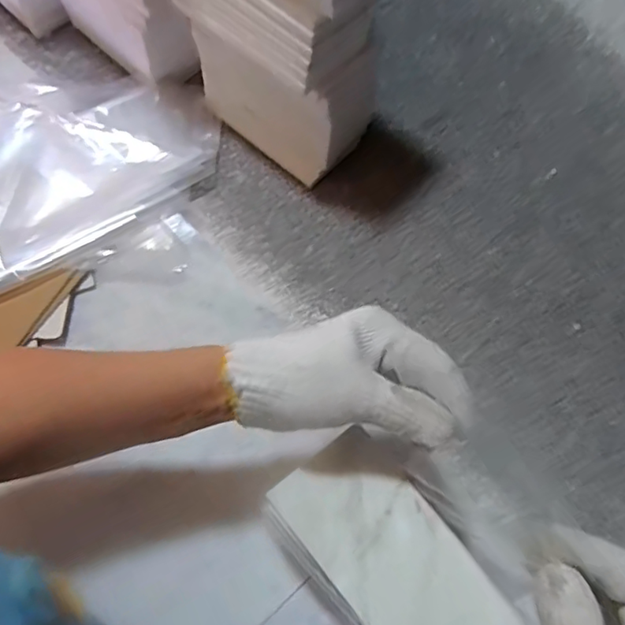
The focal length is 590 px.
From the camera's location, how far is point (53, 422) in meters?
0.315

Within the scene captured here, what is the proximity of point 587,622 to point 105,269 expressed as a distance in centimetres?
43.9

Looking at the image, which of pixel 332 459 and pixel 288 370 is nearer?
pixel 288 370

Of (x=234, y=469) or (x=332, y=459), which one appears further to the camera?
(x=234, y=469)

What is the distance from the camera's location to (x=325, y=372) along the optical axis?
0.319m

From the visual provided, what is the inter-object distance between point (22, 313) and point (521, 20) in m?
0.616

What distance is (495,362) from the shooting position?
0.524 metres

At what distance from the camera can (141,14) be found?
537 millimetres

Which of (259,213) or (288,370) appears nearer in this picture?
(288,370)

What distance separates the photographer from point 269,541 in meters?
0.440

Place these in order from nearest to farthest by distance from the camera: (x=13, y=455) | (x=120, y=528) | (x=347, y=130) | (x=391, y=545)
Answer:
1. (x=13, y=455)
2. (x=391, y=545)
3. (x=120, y=528)
4. (x=347, y=130)

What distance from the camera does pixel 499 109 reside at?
644mm

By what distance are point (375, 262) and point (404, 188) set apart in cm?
8.9

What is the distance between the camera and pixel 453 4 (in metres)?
0.708

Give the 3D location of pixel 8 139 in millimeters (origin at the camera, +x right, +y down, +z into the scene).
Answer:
(-286, -161, 546)

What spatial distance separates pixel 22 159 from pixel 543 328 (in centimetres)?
49.5

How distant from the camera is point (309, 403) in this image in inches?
12.76

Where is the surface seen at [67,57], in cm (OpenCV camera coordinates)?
(-26.7, -27.6, 64.2)

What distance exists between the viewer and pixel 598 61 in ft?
2.216

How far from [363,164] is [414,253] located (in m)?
0.109

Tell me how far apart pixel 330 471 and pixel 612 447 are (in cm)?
26.7

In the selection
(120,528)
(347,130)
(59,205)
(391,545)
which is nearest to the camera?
(391,545)

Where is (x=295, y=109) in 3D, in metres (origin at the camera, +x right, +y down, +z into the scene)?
(-0.016, -0.170, 0.510)
